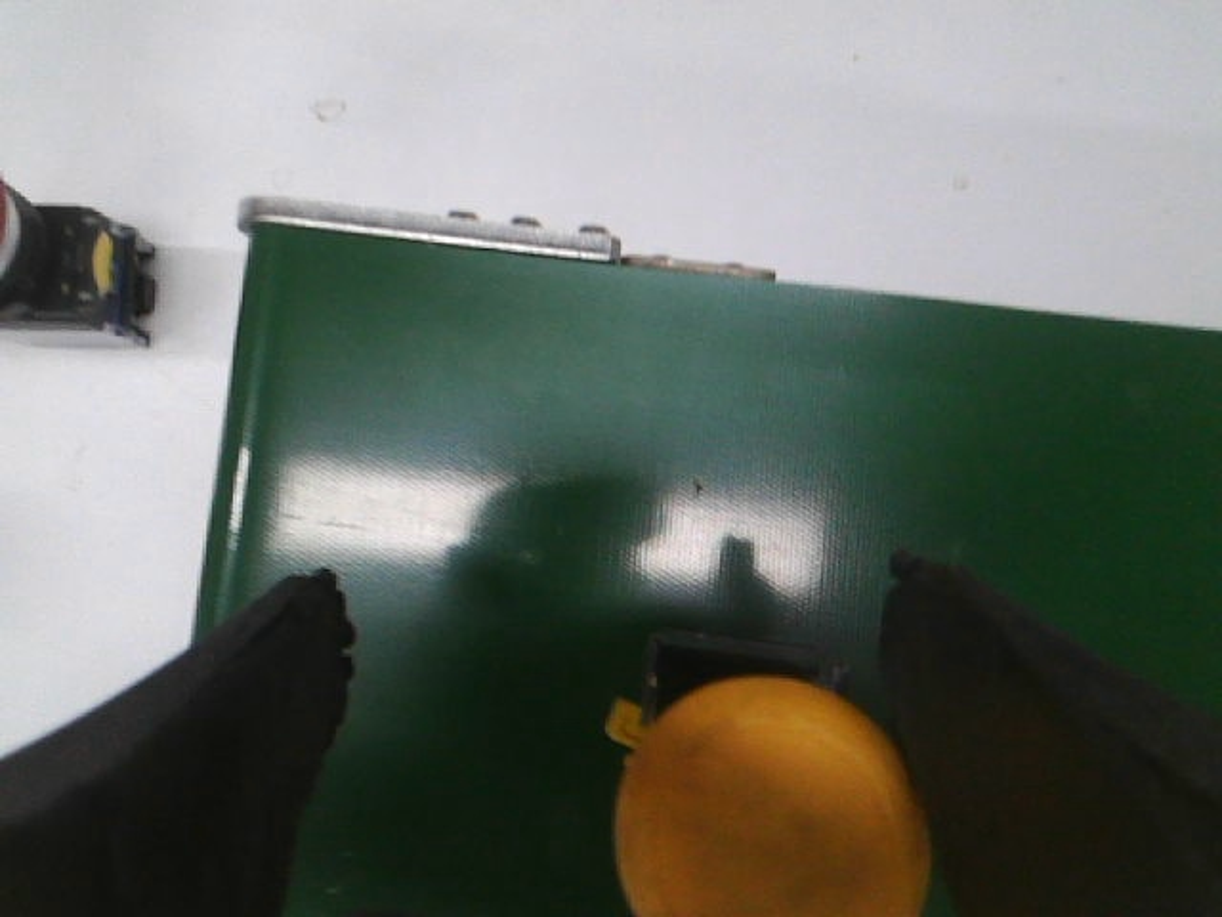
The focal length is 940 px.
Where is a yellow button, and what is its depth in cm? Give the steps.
Pixel: (772, 799)
Edges: (617, 796), (913, 796)
Size in the image = 913 - 617 = 296 px
Real size: about 3.6 cm
Distance = focal length * real size / size in the image = 940 * 3.6 / 296 = 11.4 cm
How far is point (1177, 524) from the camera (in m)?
0.20
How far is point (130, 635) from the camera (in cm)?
25.5
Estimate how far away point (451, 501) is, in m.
0.19
